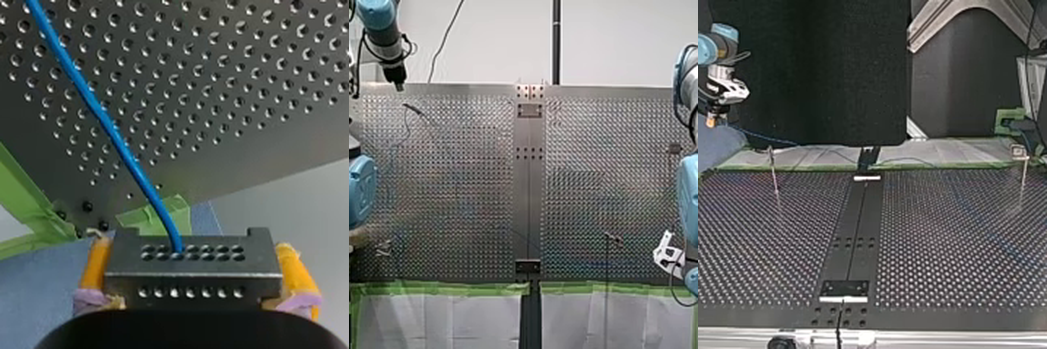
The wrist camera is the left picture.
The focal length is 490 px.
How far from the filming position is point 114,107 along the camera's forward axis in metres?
0.396

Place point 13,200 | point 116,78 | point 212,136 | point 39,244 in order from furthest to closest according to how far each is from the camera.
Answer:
point 39,244 → point 13,200 → point 212,136 → point 116,78

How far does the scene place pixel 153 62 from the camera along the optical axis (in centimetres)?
36.9

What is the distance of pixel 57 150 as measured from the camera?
42.5cm

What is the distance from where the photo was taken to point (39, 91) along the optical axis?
384 mm

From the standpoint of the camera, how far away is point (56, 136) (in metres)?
0.416

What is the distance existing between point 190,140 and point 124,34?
110 millimetres

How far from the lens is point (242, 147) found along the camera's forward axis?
428 mm

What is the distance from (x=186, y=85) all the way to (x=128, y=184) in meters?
0.117

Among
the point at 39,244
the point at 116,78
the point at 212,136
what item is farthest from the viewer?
the point at 39,244

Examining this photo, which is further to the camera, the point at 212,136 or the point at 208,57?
the point at 212,136

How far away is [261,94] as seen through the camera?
0.396 meters

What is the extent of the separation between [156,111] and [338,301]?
56.5 centimetres

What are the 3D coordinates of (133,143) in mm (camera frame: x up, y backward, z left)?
(26, -421, 35)

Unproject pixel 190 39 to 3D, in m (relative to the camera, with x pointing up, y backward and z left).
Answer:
(0.098, -0.358, -0.012)

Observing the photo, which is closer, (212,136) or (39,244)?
(212,136)

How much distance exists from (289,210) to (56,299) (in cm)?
38.5

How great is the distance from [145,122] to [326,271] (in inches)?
21.03

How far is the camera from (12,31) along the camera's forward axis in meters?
0.351

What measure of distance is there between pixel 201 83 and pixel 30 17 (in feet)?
0.435

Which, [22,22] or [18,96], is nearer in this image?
[22,22]

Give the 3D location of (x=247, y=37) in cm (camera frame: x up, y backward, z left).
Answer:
(9.9, -35.8, -5.3)

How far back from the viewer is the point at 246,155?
0.434 meters
